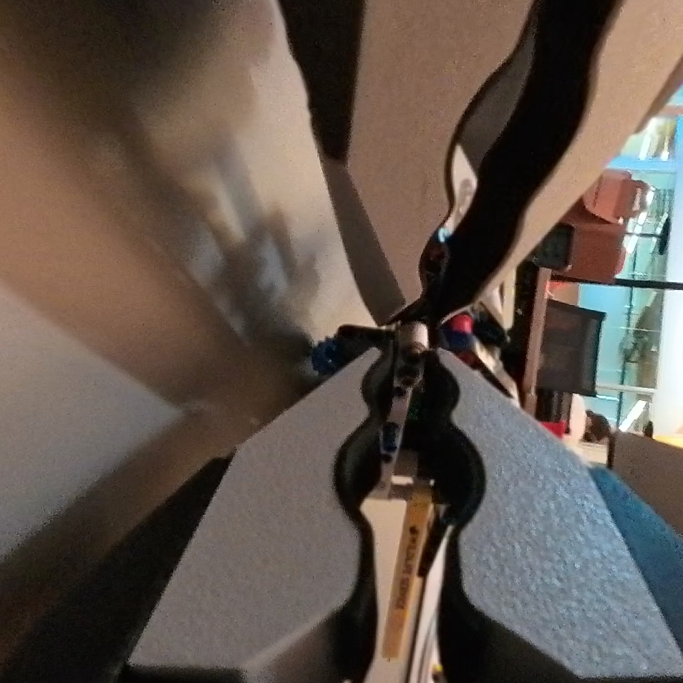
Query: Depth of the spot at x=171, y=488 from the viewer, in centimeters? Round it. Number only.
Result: 13
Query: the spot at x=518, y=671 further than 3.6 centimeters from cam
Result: Yes
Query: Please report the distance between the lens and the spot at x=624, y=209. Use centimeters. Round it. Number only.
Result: 216
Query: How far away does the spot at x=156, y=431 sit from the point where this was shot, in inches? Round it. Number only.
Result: 5
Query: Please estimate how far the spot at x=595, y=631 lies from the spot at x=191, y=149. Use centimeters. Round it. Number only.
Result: 11
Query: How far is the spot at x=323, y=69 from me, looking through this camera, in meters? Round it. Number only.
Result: 0.08
